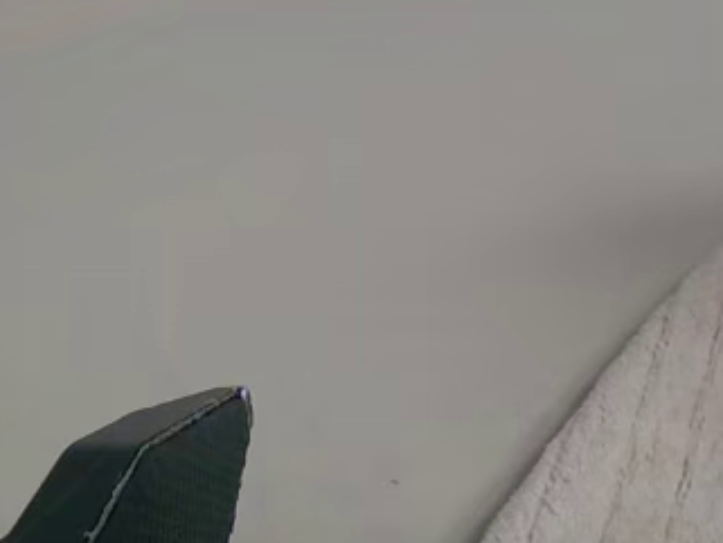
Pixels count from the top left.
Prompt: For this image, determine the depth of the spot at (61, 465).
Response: Roughly 0.079 meters.

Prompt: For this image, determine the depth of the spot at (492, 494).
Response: Roughly 0.183 meters.

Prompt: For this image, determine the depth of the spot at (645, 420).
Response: Roughly 0.193 meters.

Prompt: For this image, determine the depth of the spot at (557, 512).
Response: Roughly 0.171 meters.

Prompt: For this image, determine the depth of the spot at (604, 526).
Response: Roughly 0.168 meters.

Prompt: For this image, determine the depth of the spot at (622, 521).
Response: Roughly 0.168 meters.

